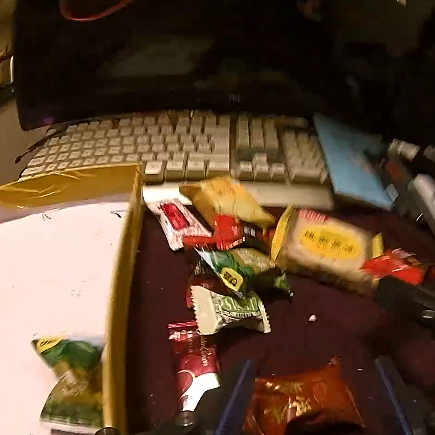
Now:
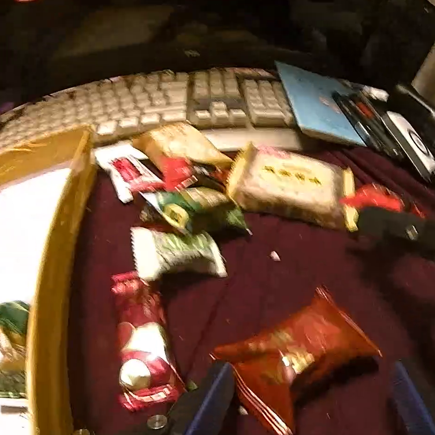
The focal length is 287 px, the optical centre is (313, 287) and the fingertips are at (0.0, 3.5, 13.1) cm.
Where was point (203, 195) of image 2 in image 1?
[254, 259]
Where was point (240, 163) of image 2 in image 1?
[283, 226]
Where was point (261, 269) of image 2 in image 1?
[300, 331]
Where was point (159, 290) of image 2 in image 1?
[215, 343]
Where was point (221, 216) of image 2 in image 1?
[269, 280]
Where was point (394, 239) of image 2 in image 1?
[409, 318]
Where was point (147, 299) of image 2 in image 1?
[204, 350]
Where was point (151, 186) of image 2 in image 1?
[204, 243]
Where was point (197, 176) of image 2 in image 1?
[245, 237]
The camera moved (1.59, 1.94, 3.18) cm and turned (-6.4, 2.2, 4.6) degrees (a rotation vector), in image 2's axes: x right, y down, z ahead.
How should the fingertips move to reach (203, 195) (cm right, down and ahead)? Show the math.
Same point in image 1: (254, 259)
Lens distortion: too large to triangulate
Estimated depth ≈ 15.8 cm
Right of the camera ≈ -6.6 cm
Down from the camera ≈ -5.6 cm
Offset = (right, down, depth) − fingertips = (-6.6, -5.6, 15.8) − (0.0, 3.5, 13.1) = (-6.6, -9.1, 2.7) cm
Would the fingertips close on that exact spot? no
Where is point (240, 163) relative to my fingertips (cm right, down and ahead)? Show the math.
Same point in image 1: (283, 226)
Lens distortion: too large to triangulate
Estimated depth ≈ 20.4 cm
Right of the camera ≈ -5.7 cm
Down from the camera ≈ -9.6 cm
Offset = (right, down, depth) − fingertips = (-5.7, -9.6, 20.4) − (0.0, 3.5, 13.1) = (-5.7, -13.1, 7.3) cm
Would the fingertips close on that exact spot? no
